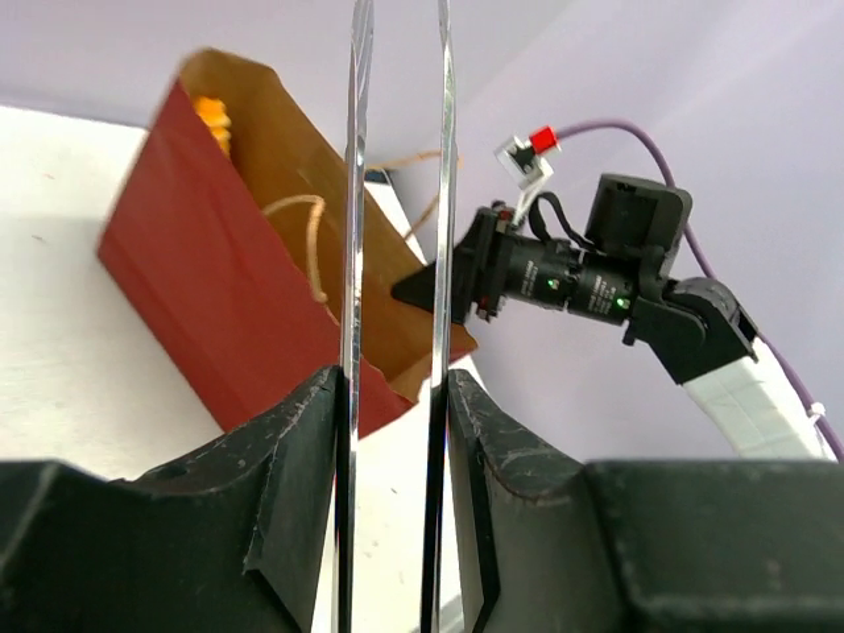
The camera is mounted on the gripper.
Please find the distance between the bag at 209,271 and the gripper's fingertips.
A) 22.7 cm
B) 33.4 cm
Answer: B
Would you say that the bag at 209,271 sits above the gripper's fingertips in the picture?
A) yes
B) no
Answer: A
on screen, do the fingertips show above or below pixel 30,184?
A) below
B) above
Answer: A
